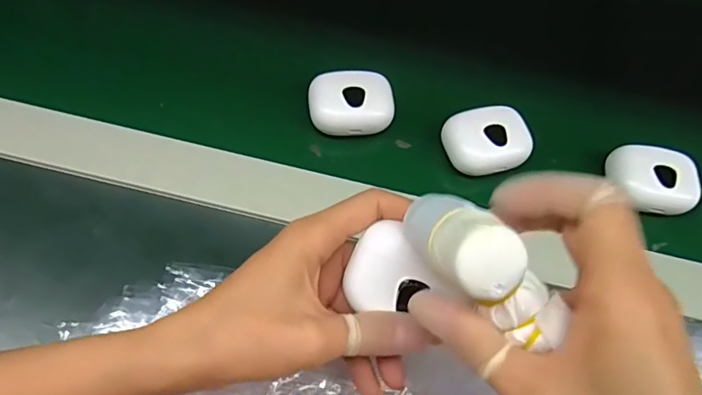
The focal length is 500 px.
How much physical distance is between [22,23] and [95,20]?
10.9cm

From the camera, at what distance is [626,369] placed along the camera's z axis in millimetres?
150

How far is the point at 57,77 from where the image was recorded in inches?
25.93

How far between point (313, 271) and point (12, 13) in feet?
1.893

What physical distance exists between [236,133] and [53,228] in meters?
0.591

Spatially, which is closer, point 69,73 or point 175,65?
point 69,73

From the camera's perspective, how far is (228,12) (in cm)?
78.0

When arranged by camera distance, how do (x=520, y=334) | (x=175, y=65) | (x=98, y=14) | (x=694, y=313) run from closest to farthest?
(x=520, y=334), (x=694, y=313), (x=98, y=14), (x=175, y=65)

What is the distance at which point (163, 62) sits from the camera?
0.779m

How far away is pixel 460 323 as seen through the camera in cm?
17.7

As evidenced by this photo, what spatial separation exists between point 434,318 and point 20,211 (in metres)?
0.262

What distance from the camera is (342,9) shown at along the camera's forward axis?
32.16 inches

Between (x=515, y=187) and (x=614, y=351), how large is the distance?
6.5cm

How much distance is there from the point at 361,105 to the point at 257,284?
0.179m

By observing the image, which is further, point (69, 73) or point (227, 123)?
point (227, 123)

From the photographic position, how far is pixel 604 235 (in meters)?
0.163

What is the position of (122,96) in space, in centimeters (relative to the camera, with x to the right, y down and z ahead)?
(-35.5, -15.7, 75.8)

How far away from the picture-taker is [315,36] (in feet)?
2.698

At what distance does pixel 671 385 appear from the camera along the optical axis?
0.484 ft

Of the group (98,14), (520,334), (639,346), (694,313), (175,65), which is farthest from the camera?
(175,65)

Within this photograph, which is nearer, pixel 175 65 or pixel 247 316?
pixel 247 316

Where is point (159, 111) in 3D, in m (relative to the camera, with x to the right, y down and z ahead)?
(-0.317, -0.142, 0.808)

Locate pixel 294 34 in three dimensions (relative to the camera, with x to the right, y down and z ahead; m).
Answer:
(-0.095, -0.271, 0.815)
